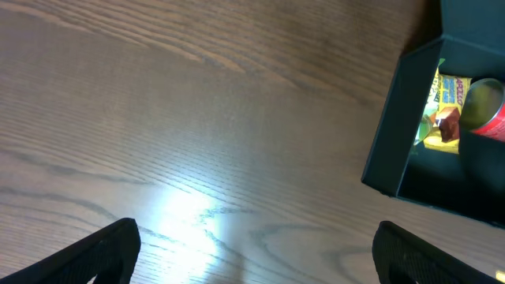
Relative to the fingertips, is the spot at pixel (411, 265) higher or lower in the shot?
lower
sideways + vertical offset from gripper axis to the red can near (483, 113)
right by 10.8 in and down by 1.2 in
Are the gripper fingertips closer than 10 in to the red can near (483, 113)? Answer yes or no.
no
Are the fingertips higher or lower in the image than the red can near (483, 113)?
lower
